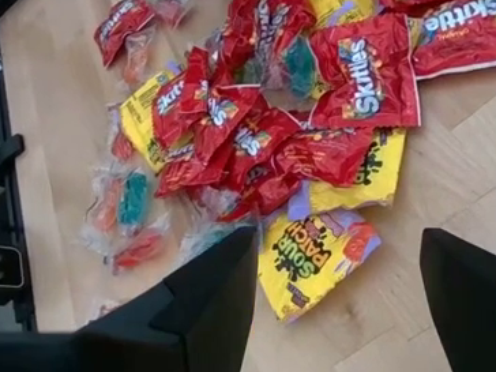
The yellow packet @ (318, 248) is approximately 76 mm in width.
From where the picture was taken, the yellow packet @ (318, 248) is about 277 mm away.
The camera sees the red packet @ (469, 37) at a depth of 284 mm.
